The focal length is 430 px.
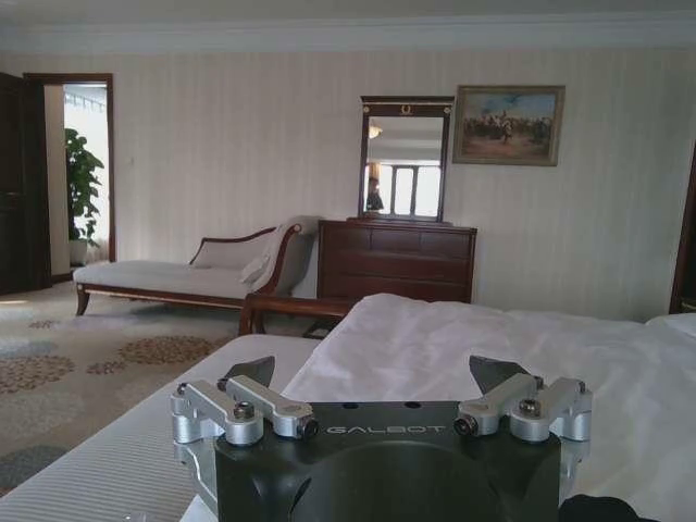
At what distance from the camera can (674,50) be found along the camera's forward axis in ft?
10.108

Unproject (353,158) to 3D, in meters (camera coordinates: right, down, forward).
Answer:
(0.039, -0.904, 3.560)

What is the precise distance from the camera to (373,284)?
10.450ft

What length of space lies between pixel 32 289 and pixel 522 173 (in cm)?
457.6

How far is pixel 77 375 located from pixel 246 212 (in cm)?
192.1

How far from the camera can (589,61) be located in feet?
10.432

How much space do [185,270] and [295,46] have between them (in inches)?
81.25

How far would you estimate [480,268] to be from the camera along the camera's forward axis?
11.465ft

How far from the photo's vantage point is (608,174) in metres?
3.249

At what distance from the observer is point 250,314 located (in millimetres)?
1778

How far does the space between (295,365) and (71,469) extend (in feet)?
2.213

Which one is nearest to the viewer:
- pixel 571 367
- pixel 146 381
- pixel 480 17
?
pixel 571 367

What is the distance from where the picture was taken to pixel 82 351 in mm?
2619

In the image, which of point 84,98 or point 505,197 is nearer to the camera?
point 505,197

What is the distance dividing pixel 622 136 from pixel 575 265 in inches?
40.44

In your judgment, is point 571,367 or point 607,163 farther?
point 607,163

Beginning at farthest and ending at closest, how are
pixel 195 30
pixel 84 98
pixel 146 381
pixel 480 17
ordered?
pixel 84 98
pixel 195 30
pixel 480 17
pixel 146 381

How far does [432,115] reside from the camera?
11.073ft

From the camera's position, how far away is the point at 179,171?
383.2 cm

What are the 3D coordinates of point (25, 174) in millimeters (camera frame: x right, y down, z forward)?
(-3021, -865, 3964)

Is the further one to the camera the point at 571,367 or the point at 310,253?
the point at 310,253

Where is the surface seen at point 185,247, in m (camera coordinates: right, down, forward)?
(-1.498, -0.180, 3.909)

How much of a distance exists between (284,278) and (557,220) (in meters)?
2.169
